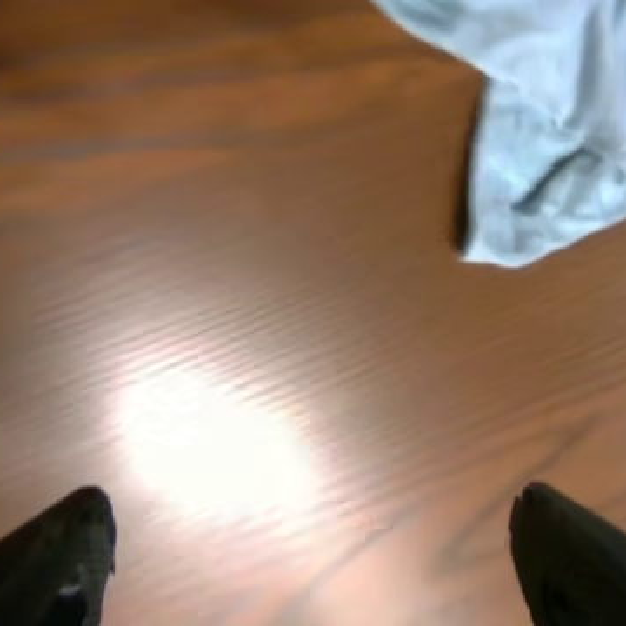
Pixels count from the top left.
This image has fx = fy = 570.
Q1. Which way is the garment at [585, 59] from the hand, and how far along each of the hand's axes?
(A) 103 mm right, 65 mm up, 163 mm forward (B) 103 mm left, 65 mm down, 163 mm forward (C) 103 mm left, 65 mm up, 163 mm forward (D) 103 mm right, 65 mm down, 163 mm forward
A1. A

